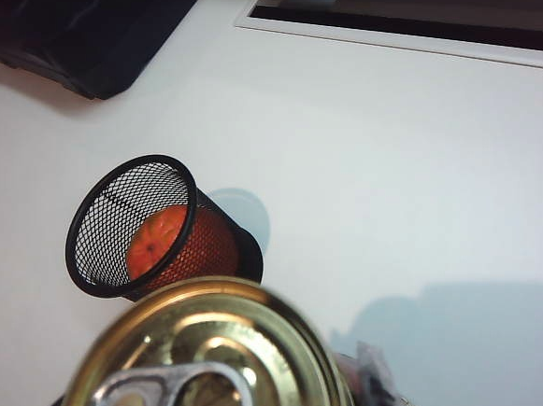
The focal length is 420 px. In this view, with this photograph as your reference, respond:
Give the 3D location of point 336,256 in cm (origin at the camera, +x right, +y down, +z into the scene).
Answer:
(4.5, 3.7, 29.2)

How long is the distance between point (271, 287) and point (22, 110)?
1.599ft

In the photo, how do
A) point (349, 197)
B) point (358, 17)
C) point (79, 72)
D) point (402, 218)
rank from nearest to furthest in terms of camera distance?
point (402, 218) → point (349, 197) → point (358, 17) → point (79, 72)

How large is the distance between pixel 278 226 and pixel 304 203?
0.03 meters

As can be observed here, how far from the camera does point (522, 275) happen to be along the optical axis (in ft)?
0.79

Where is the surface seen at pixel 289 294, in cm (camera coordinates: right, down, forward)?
(1.2, 6.4, 29.3)

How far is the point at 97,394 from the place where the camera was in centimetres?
8.7

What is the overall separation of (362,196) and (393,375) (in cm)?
12.2

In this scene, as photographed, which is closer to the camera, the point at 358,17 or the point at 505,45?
the point at 505,45

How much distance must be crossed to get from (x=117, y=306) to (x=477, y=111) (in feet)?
1.03

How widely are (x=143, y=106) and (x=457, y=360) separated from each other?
15.51 inches

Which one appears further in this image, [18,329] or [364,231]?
[18,329]

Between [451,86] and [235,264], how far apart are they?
0.21 metres

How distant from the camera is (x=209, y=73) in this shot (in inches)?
17.83

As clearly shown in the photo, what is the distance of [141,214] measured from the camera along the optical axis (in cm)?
29.4

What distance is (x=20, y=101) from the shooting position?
0.61 meters

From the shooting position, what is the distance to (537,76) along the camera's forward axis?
11.58 inches

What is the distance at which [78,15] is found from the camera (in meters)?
0.43

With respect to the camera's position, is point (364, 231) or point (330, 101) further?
point (330, 101)

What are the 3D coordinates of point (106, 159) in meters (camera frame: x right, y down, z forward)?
(-0.177, -0.047, 0.457)

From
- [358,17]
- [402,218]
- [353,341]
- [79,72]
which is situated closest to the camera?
[353,341]

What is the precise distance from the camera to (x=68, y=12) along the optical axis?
17.48 inches

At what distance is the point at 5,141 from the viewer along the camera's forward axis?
1.875 feet
